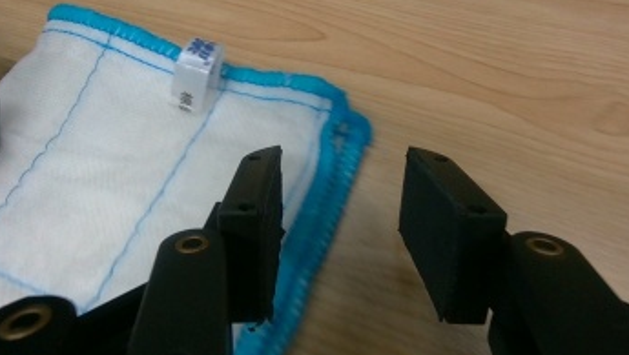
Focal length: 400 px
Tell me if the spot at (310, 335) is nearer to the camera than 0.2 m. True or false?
true
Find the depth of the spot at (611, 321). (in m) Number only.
0.053
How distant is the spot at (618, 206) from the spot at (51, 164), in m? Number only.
0.182
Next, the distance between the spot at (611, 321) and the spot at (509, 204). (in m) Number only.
0.073
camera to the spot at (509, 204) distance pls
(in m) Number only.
0.123
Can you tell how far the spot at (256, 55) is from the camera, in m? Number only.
0.157
